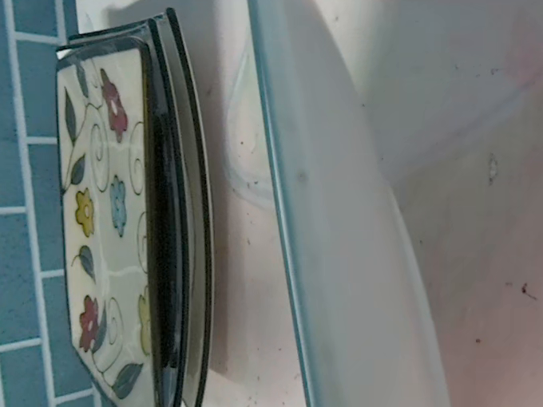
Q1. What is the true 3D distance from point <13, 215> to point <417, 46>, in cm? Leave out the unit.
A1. 53.4

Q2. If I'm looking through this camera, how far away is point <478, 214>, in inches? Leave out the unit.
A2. 6.4

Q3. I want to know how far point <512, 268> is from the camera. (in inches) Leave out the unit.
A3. 6.0

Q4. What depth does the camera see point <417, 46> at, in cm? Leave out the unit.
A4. 18.5

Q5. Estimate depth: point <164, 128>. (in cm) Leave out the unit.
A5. 31.0

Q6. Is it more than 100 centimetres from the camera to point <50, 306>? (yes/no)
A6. no

